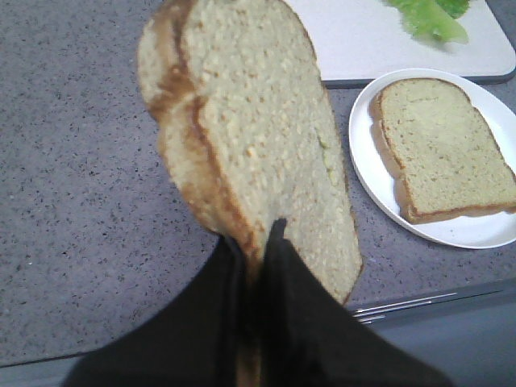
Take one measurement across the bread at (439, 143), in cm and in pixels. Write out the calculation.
Real size ≈ 13.5 cm
Opposite edges: (416, 78), (464, 214)
Size in pixels = sqrt((464 - 416)^2 + (214 - 78)^2) = 144 px
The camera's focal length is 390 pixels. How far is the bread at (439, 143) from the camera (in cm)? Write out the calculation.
Depth = focal length * real size / size in pixels = 390 * 13.5 / 144 = 36.6 cm
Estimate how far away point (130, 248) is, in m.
0.288
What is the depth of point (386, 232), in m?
0.326
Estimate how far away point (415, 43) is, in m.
0.433
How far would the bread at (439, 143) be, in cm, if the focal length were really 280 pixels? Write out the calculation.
Depth = focal length * real size / size in pixels = 280 * 13.5 / 144 = 26.2 cm
